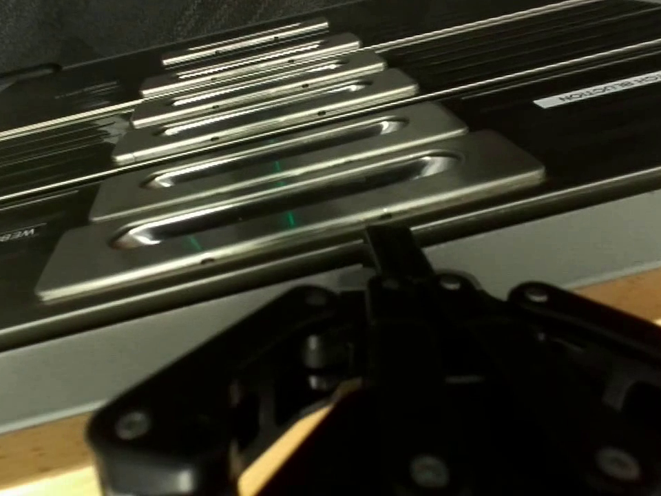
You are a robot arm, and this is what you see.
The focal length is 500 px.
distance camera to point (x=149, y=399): 93 millimetres
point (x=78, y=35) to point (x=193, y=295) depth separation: 663 millimetres
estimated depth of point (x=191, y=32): 892 millimetres
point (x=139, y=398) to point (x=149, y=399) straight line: 2 millimetres
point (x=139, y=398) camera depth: 93 millimetres
